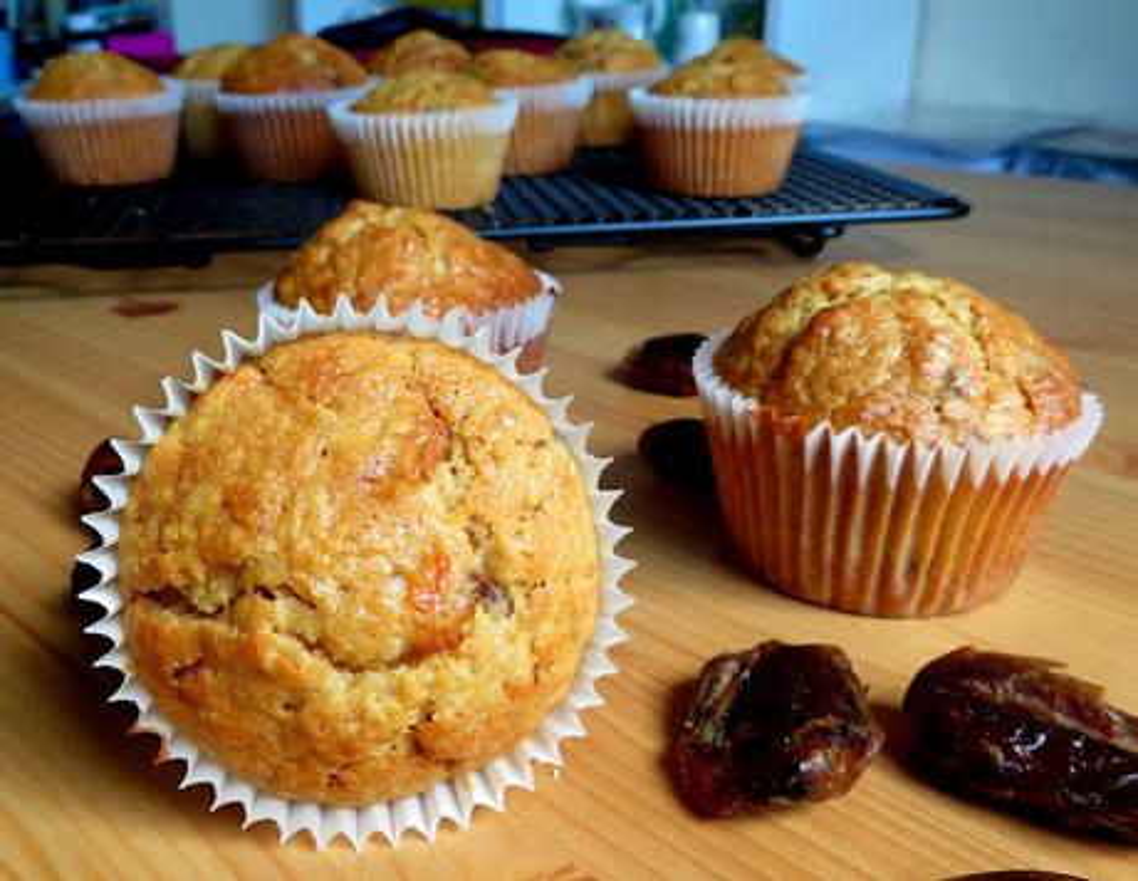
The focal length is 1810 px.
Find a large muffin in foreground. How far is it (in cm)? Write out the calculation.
Location: (357, 567)
Endpoints: (129, 647), (585, 483)
Apparent span = sqrt((585 - 129)**2 + (647 - 483)**2) = 485 px
Physical span ~ 6.7 cm
Distance = focal length * physical span / apparent span = 1810 * 6.7 / 485 = 25.0 cm
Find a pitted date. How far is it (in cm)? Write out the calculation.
Location: (775, 731)
Endpoints: (676, 770), (864, 694)
Apparent span = sqrt((864 - 676)**2 + (770 - 694)**2) = 203 px
Physical span ~ 3.0 cm
Distance = focal length * physical span / apparent span = 1810 * 3.0 / 203 = 26.7 cm
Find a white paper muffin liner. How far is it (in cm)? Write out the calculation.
Location: (453, 788)
Endpoints: (196, 352), (493, 807)
Apparent span = sqrt((493 - 196)**2 + (807 - 352)**2) = 543 px
Physical span ~ 7.9 cm
Distance = focal length * physical span / apparent span = 1810 * 7.9 / 543 = 26.3 cm
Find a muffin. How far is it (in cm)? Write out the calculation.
Location: (889, 441)
Endpoints: (706, 412), (1072, 461)
Apparent span = sqrt((1072 - 706)**2 + (461 - 412)**2) = 369 px
Physical span ~ 6.5 cm
Distance = focal length * physical span / apparent span = 1810 * 6.5 / 369 = 31.9 cm
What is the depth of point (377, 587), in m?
0.247
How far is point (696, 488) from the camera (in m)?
0.368
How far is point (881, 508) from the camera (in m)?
0.315
